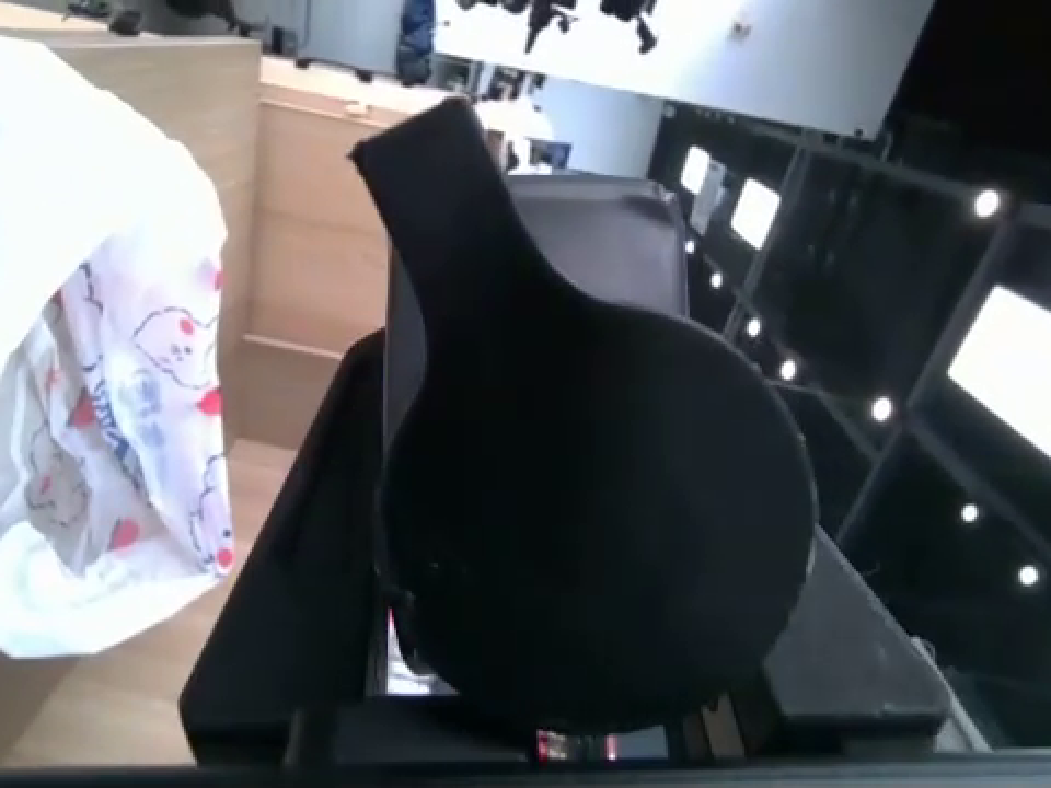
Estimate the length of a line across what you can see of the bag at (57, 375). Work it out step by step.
Physical span ~ 31.4 cm
Opposite edges: (49, 51), (65, 653)
Span in the image = sqrt((65 - 49)**2 + (653 - 51)**2) = 602 px
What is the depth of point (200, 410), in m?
0.534
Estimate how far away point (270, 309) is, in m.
0.854
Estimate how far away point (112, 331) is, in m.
0.469
